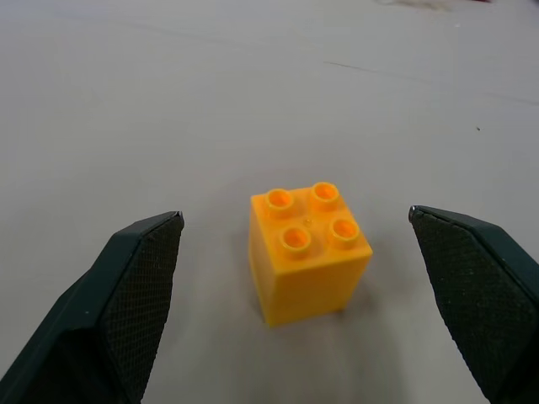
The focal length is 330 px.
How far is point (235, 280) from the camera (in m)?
0.12
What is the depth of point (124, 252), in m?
0.07
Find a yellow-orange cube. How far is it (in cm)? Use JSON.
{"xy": [309, 248], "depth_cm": 9.9}
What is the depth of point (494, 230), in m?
0.07
